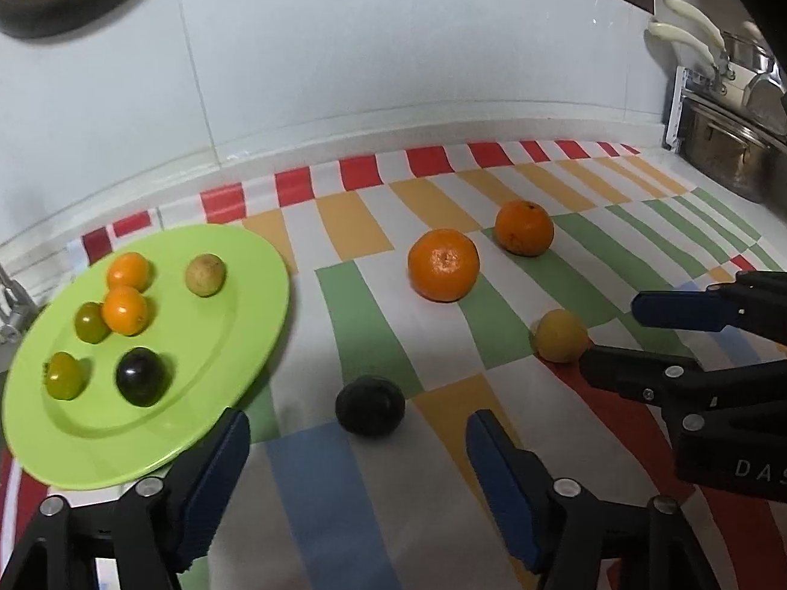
(1) Looking at the dark fruit at pixel x=369, y=405, how wide is it in millimeters?
Solution: About 27 mm
(2) If you stretched a string from the lime-green plate at pixel x=216, y=342 straight to the dark fruit at pixel x=369, y=405, how long would it be in millimeters?
Solution: About 102 mm
(3) the depth at the lime-green plate at pixel x=216, y=342 in millimeters?
Solution: About 196 mm
(4) What's the depth to the dark fruit at pixel x=369, y=405 in millimeters?
Solution: About 141 mm
(5) How far into the scene is the yellowish fruit at pixel x=560, y=331, counting from the camera in millimeters?
Solution: About 158 mm
